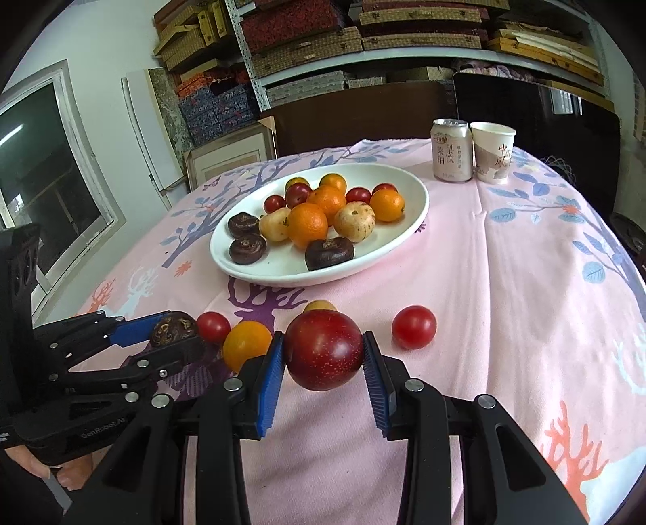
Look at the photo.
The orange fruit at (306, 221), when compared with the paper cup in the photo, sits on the left.
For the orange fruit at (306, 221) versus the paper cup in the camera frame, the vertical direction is down.
